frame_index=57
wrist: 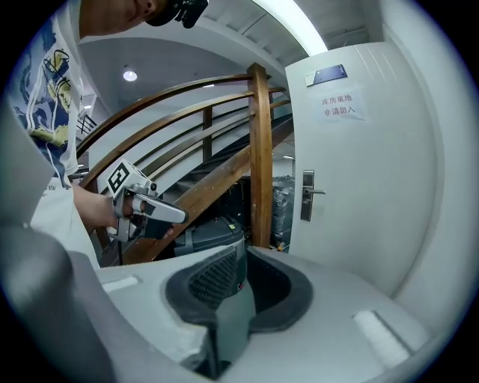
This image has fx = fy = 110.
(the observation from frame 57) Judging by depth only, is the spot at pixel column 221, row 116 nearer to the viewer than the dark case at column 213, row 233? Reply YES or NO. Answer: NO
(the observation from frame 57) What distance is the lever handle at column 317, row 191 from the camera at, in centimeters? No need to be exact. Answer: That's 56 centimeters.
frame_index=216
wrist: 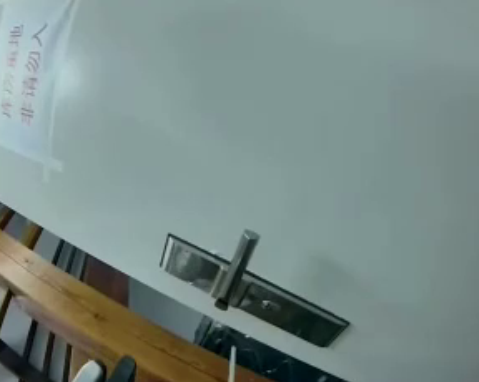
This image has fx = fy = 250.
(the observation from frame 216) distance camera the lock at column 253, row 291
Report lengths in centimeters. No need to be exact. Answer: I'd say 36 centimeters.
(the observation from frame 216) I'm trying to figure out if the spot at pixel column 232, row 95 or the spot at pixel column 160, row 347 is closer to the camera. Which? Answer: I'd say the spot at pixel column 232, row 95.
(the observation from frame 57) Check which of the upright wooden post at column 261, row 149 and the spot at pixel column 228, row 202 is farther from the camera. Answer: The more distant is the spot at pixel column 228, row 202.
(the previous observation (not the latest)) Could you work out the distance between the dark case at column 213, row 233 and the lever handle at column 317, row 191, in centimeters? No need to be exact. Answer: Approximately 72 centimeters.
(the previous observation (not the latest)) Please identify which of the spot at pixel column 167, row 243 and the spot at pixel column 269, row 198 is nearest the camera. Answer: That's the spot at pixel column 167, row 243.
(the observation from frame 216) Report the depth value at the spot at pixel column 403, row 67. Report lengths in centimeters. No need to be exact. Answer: Its depth is about 26 centimeters.
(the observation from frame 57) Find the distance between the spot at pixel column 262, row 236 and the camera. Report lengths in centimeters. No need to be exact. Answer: Maybe 100 centimeters.
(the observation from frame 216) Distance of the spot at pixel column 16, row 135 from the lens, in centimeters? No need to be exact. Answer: I'd say 42 centimeters.
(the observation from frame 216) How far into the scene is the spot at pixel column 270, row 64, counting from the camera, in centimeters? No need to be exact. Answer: It's roughly 30 centimeters from the lens.
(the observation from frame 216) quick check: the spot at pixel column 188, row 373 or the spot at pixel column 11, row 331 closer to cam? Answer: The spot at pixel column 188, row 373 sits closer.
